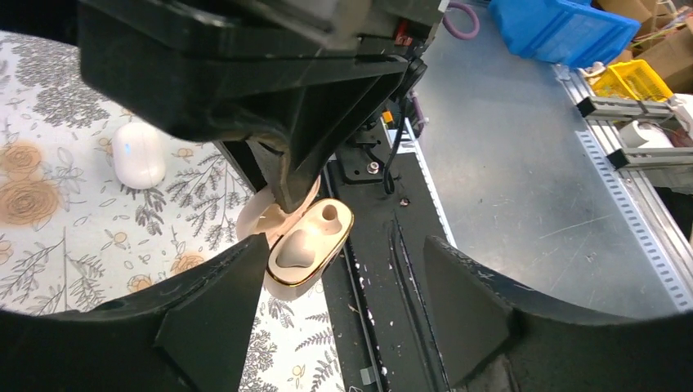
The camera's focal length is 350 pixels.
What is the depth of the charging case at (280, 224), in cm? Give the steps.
True span ≈ 4.4 cm
Opposite edges: (252, 198), (326, 266)
Span in pixels = √((326 - 252)² + (266 - 198)²) = 100 px
Depth = focal length · true span / span in pixels = 350 · 4.4 / 100 = 15.4 cm
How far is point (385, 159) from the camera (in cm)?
42.1
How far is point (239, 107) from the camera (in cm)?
6.0
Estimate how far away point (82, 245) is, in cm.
28.4
